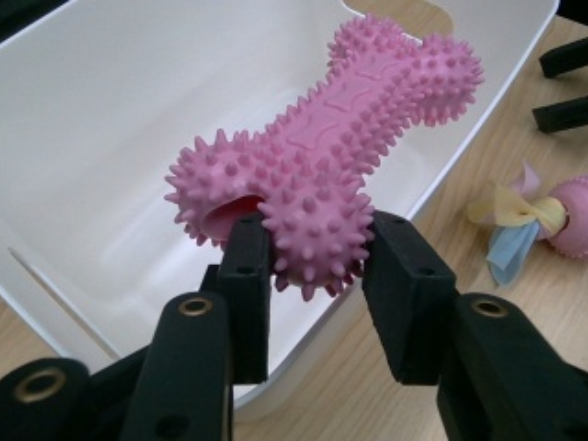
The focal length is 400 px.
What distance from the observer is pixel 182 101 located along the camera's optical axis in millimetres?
274

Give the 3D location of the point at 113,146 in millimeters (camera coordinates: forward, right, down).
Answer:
(246, -114, -47)

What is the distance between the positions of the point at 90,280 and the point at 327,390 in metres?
0.166

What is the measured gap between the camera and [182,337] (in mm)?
62

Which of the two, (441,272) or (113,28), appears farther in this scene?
(113,28)

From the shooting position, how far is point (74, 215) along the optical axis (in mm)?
242

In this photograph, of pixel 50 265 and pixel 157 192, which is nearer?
pixel 50 265

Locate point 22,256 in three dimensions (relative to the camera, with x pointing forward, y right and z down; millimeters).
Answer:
(188, -132, 17)

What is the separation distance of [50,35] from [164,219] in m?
0.138

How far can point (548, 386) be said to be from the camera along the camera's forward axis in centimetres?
5.4

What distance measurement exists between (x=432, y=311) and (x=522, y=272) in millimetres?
242

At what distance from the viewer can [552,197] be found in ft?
0.863

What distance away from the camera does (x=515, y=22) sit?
208 mm

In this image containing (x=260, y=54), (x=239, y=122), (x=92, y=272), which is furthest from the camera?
(x=239, y=122)

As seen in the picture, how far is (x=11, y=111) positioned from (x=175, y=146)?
116 millimetres

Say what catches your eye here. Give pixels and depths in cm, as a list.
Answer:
- white tub (0, 184): 19.2 cm
- pink spiked bone (322, 166): 9.5 cm

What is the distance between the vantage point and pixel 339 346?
0.253 metres

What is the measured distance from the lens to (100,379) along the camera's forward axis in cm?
6.2
